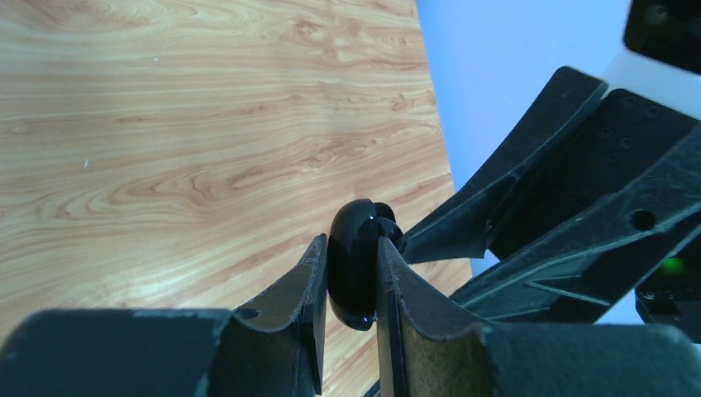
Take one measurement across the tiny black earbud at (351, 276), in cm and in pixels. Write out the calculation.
Actual size ≈ 4.8 cm
Edges: (338, 317), (376, 202)
Size in pixels = √((376 − 338)² + (317 − 202)²) = 121 px
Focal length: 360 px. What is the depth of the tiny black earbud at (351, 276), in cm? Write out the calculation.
Distance = focal length × actual size ÷ size in pixels = 360 × 4.8 ÷ 121 = 14.3 cm
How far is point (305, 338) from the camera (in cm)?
8.0
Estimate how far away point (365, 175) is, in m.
0.60
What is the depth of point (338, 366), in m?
0.51
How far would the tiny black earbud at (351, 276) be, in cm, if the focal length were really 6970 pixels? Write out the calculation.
Distance = focal length × actual size ÷ size in pixels = 6970 × 4.8 ÷ 121 = 276.5 cm
